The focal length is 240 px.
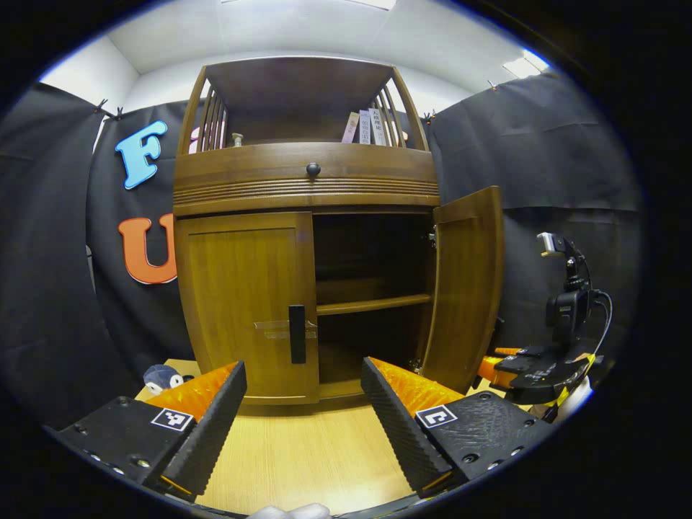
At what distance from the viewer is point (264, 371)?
16.55 inches

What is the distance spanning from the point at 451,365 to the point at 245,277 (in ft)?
1.464

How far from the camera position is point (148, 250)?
24.63 inches

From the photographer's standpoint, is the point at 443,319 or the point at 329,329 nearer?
the point at 443,319

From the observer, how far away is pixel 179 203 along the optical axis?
32.6 cm

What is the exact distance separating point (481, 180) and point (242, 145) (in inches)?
40.13

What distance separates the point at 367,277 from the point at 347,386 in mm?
368

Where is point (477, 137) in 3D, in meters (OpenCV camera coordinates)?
(0.662, -0.646, 0.822)

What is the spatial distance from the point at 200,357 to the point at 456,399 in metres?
0.488

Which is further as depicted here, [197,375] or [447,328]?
[197,375]

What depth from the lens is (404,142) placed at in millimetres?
543

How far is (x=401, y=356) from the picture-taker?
0.620 metres

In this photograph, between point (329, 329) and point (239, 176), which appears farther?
point (329, 329)

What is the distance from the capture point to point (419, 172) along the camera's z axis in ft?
1.407

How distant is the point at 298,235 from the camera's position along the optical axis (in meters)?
0.398

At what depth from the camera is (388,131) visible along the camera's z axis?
622mm

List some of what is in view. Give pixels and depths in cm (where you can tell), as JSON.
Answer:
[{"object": "table", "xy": [303, 461]}, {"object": "dark vertical handle", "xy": [298, 334], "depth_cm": 39.8}, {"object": "round dark knob", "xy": [314, 169], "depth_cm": 37.2}]

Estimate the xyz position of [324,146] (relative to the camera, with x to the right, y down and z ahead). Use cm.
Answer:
(-3.1, -24.1, 38.6)
